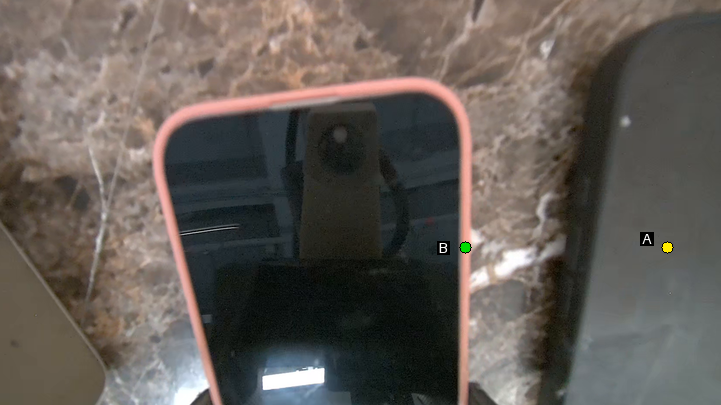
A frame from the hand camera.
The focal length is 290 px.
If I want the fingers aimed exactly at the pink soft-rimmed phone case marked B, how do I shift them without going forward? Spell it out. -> One inch to the right, then two inches up
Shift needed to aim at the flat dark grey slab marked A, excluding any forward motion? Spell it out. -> Four inches to the right, then two inches up
